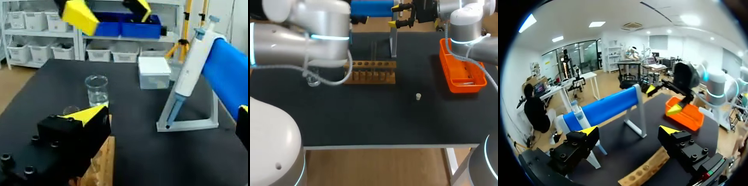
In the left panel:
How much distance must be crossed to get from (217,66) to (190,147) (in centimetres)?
23.7

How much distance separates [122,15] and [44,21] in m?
1.015

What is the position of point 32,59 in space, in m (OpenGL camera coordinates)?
(-1.236, 0.343, -2.174)

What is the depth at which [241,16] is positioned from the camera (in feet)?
6.755

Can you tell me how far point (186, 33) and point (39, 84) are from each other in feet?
5.207

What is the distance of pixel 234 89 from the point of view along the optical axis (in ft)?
0.617

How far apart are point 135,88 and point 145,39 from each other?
1.313 meters

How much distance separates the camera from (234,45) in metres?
2.326

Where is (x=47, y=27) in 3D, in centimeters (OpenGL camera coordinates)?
(-99.8, 72.7, -201.9)

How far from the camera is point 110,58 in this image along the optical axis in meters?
2.132

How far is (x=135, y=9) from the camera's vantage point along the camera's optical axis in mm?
232

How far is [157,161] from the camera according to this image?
0.378 m

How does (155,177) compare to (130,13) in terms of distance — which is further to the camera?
(130,13)

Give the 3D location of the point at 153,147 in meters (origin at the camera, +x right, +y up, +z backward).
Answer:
(0.062, -0.131, -0.411)

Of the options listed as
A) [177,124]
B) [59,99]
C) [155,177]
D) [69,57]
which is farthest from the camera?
[69,57]

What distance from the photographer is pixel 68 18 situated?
171mm

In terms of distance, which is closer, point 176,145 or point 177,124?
point 176,145

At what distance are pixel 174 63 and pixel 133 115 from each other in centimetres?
31.6

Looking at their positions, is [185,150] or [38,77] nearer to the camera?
[185,150]

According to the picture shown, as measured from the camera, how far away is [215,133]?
0.425 meters

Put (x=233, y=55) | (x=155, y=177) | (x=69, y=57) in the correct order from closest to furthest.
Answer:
(x=233, y=55) → (x=155, y=177) → (x=69, y=57)

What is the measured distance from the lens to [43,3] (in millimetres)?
2156

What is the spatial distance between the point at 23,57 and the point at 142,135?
7.280 feet
